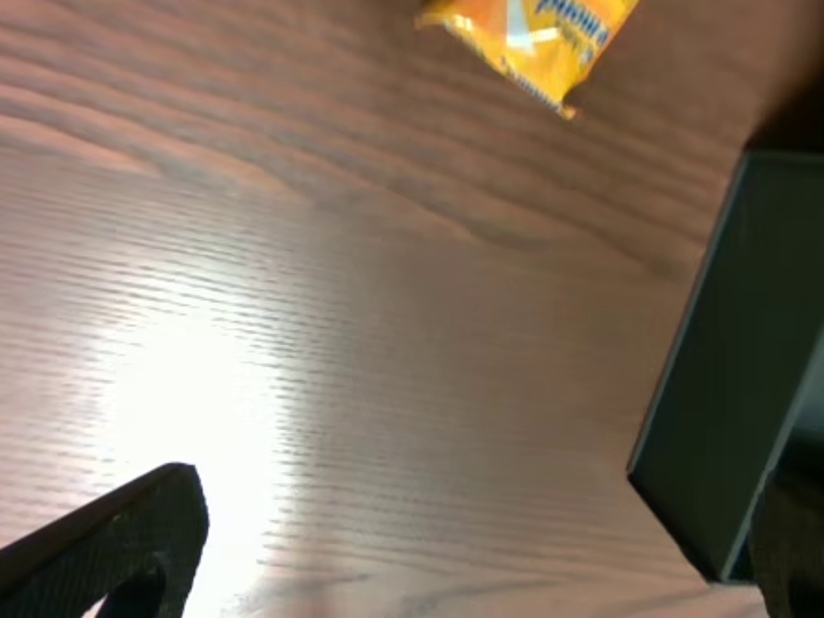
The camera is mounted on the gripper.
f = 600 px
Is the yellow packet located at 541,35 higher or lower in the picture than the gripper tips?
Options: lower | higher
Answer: higher
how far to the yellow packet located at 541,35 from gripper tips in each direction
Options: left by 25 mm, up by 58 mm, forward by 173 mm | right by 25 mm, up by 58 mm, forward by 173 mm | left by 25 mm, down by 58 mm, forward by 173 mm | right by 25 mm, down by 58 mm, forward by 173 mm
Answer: right by 25 mm, up by 58 mm, forward by 173 mm
